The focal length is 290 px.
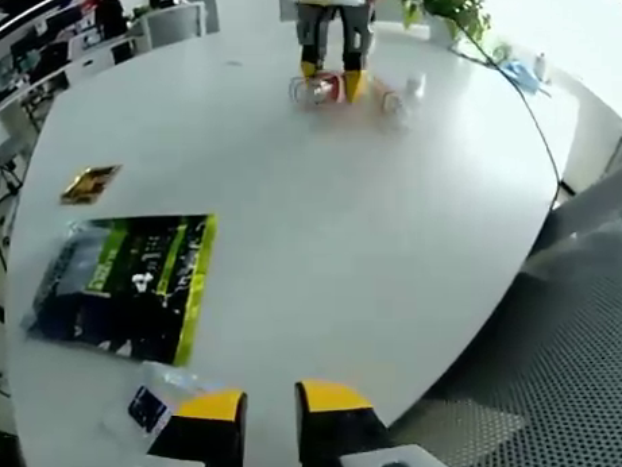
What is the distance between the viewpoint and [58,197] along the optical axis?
23.4cm

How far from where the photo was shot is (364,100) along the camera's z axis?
370 mm

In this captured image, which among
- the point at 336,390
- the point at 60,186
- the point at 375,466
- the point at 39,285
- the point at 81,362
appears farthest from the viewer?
the point at 60,186

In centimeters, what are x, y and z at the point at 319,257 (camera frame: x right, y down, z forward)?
(0.6, 1.6, 19.3)

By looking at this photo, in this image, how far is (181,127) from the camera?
31.6 cm

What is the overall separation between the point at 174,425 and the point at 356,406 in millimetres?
60

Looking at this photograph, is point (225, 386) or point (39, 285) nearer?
point (225, 386)

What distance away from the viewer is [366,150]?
282 millimetres

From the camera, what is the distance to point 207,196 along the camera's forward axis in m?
0.229

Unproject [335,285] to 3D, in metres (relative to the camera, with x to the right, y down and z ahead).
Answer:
(0.016, 0.033, 0.179)

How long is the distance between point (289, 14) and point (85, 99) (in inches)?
122.50

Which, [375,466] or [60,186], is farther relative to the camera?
[60,186]

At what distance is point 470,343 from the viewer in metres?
0.155

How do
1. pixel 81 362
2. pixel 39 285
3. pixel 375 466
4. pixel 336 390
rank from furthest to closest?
pixel 39 285
pixel 81 362
pixel 336 390
pixel 375 466

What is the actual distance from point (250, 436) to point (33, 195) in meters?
0.392

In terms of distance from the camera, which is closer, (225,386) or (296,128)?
(225,386)

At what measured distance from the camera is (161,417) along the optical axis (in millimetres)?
117

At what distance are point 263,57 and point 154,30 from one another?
5.084 ft

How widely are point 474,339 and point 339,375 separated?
94mm

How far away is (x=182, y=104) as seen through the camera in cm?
36.6

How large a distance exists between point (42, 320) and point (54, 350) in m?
0.033

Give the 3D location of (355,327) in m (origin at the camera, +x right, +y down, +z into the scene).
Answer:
(0.027, 0.054, 0.161)

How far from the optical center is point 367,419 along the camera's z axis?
0.075 m
